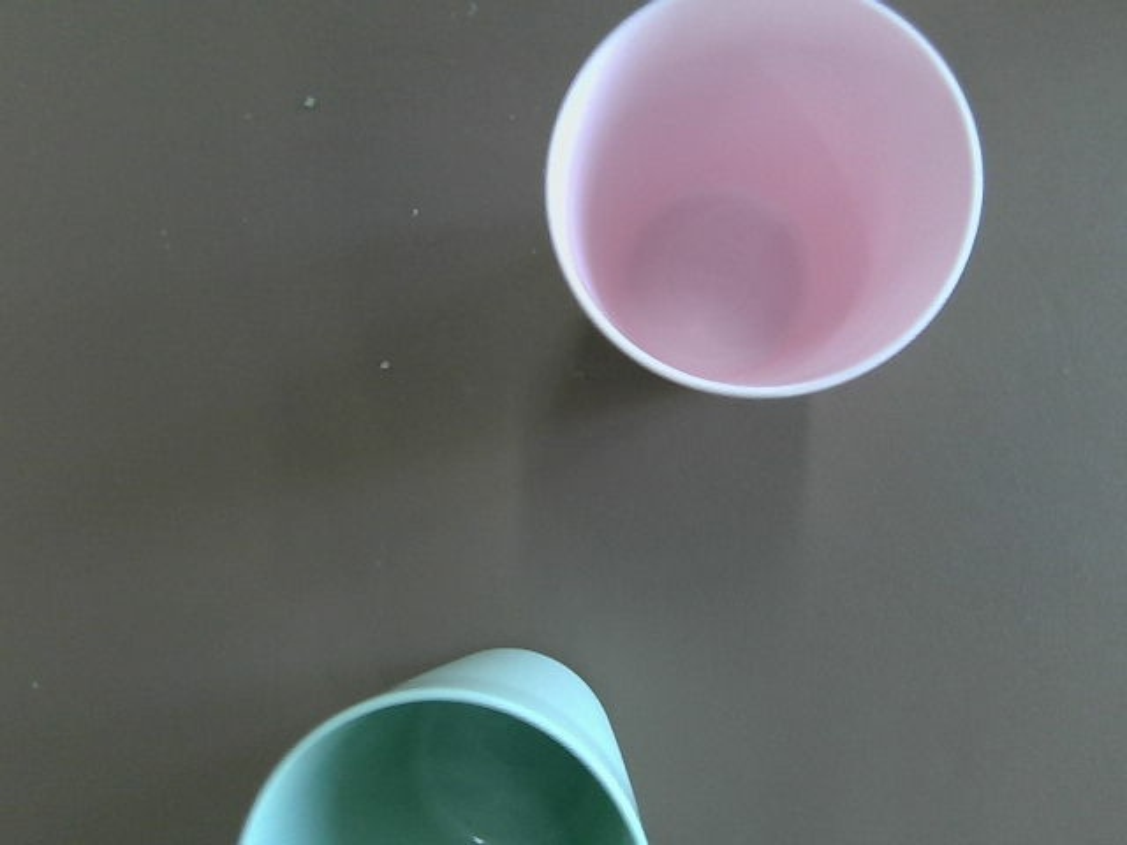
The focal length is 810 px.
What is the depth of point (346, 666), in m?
0.229
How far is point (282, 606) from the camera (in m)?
0.231
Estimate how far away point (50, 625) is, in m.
0.236
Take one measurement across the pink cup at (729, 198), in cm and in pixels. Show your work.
True size ~ 7.6 cm
Endpoints: (546, 198), (981, 198)
Size in the image = 981 - 546 = 435 px
